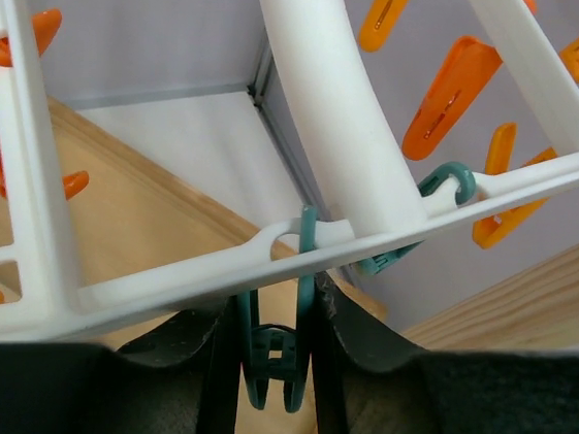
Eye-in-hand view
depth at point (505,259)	41.0 cm
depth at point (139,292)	8.9 cm
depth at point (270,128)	72.5 cm
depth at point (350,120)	11.0 cm
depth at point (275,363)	11.5 cm
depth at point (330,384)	7.8 cm
